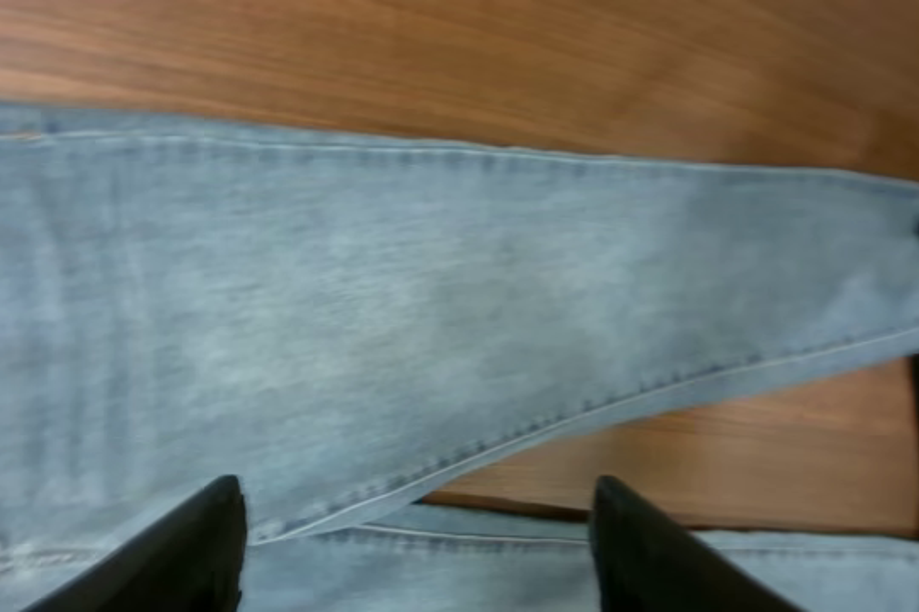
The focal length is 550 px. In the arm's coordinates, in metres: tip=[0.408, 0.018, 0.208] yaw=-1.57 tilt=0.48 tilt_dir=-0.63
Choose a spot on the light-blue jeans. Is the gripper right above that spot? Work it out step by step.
Light-blue jeans: at (322, 313)
Spot straight below the gripper: (306, 339)
Offset right in the image ≈ 0.008 m
Offset up in the image ≈ 0.014 m
Image right, in the arm's axes = (cos(yaw), sin(yaw)) = (cos(-1.57), sin(-1.57)) = (0.001, -1.000)
Image up, in the arm's axes = (-sin(yaw), cos(yaw)) = (1.000, 0.001)
Move = offset right × image right + offset up × image up = 0.008 × (0.001, -1.000) + 0.014 × (1.000, 0.001) = (0.014, -0.008) m
Target = tip + move = (0.408, 0.018) + (0.014, -0.008) = (0.422, 0.010) m
Length of the move = √(0.014² + (-0.008)²) = 0.016 m
Lined up (within 0.02 m)? 0.016 < 0.02, so yes
